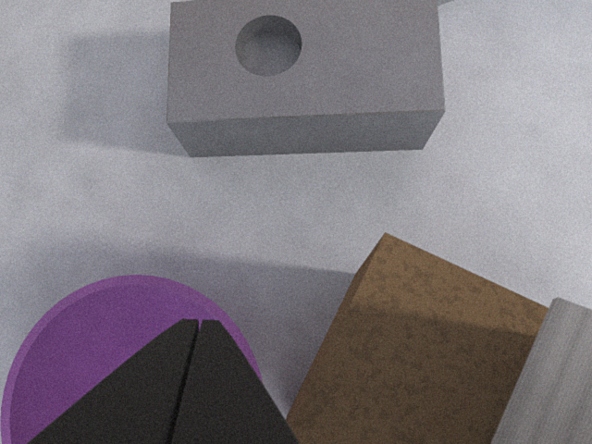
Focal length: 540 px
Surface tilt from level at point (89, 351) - 54 degrees
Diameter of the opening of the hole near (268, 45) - 23 millimetres
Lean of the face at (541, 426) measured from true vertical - 68 degrees
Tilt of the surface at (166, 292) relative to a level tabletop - 75 degrees
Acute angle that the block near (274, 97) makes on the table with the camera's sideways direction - 1 degree
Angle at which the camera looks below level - 78 degrees
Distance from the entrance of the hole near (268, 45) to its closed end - 11 millimetres
